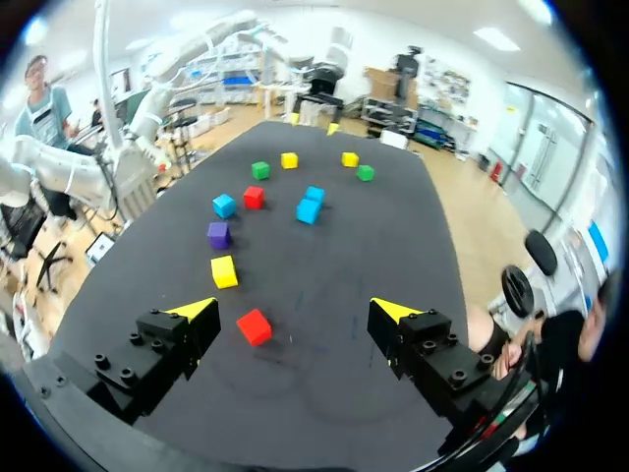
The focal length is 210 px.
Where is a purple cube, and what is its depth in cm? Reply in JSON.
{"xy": [219, 238], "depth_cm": 31.0}
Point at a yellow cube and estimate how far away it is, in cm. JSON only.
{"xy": [223, 272], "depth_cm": 26.3}
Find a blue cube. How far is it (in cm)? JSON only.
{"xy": [223, 204], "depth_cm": 36.1}
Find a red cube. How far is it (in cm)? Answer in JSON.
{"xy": [254, 324], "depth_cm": 21.7}
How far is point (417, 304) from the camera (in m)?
0.276
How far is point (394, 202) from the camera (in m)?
0.459
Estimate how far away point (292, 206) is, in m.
0.414
